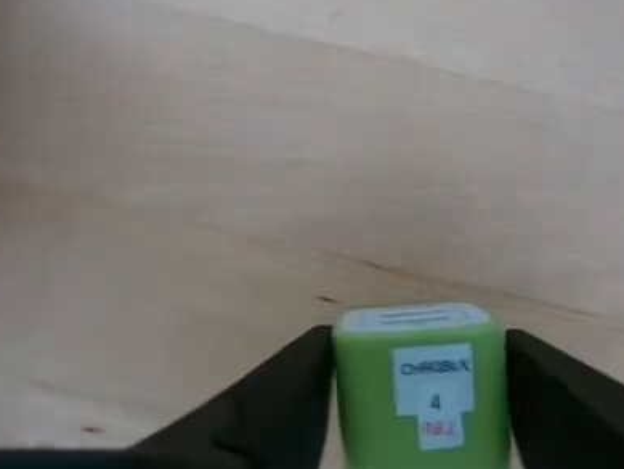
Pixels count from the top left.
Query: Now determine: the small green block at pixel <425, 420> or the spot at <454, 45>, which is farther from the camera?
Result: the spot at <454, 45>
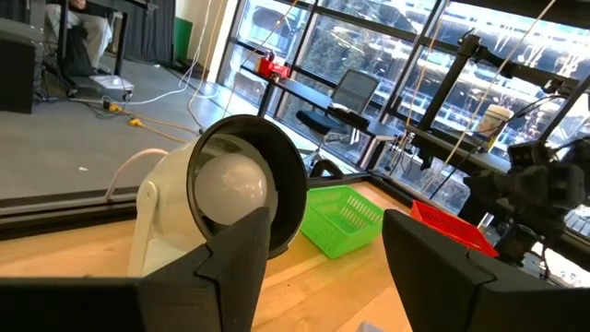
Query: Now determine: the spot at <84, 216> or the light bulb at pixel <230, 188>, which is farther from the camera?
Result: the spot at <84, 216>
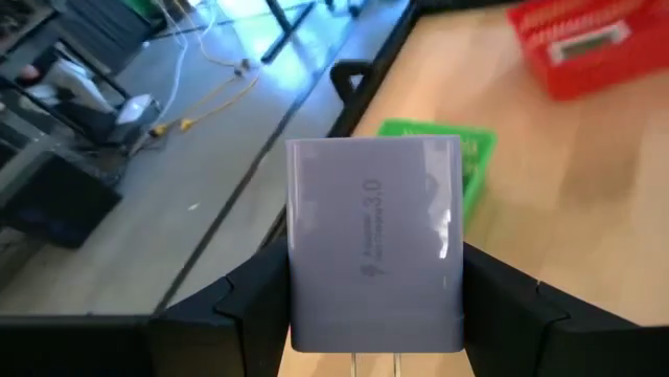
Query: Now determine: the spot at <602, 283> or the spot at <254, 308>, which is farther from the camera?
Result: the spot at <602, 283>
